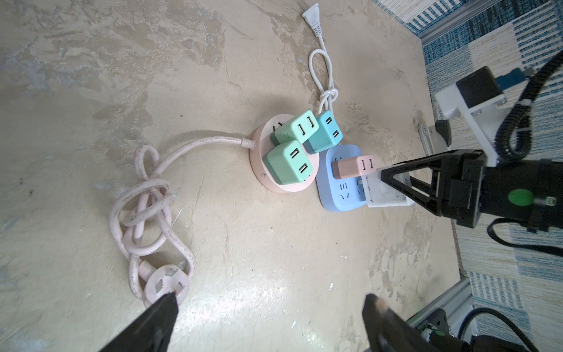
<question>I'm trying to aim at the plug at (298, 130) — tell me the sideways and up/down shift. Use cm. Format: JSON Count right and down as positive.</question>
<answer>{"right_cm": 3.3, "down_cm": -2.7}</answer>
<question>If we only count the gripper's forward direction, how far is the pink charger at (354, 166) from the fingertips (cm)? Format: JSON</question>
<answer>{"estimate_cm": 18.9}</answer>
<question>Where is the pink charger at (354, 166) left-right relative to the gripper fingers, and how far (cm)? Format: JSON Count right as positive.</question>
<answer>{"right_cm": 12.3}</answer>
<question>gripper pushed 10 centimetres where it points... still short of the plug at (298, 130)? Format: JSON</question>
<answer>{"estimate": true}</answer>
